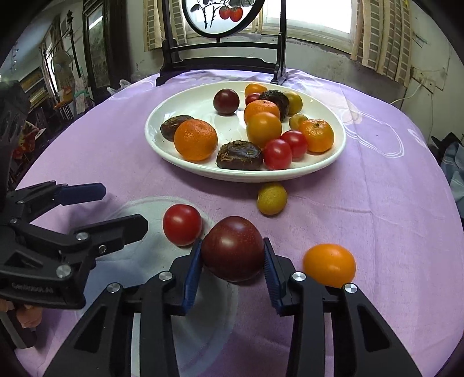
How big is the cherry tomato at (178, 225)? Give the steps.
Actual span ≈ 2.9 cm
Edge pixels: (162, 225), (202, 225)
Apparent span = 202 − 162 = 40 px
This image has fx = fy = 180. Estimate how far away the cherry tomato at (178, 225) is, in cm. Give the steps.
Distance from the camera = focal length × actual span ÷ apparent span = 180 × 2.9 ÷ 40 = 13.1 cm
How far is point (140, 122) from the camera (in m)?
0.262
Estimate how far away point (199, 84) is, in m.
0.346
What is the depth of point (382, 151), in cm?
19.8
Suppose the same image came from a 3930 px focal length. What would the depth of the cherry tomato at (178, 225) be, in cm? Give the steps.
Distance from the camera = focal length × actual span ÷ apparent span = 3930 × 2.9 ÷ 40 = 284.9 cm
